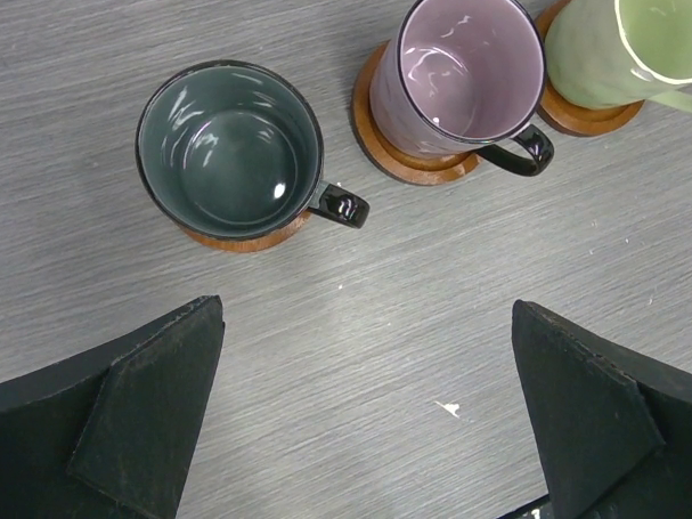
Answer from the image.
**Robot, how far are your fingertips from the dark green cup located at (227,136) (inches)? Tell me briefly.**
approx 8.3 inches

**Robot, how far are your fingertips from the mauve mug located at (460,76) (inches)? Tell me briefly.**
approx 9.9 inches

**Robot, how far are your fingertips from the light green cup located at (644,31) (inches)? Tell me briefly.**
approx 12.8 inches

